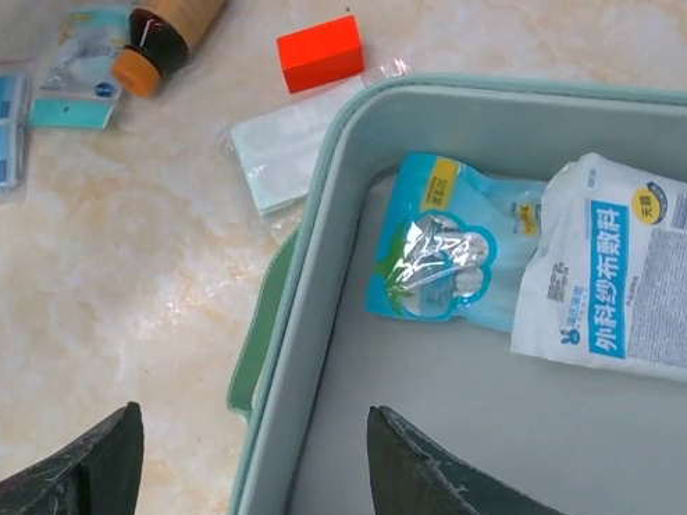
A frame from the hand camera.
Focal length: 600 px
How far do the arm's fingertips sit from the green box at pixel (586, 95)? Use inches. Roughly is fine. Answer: About 9 inches straight-line.
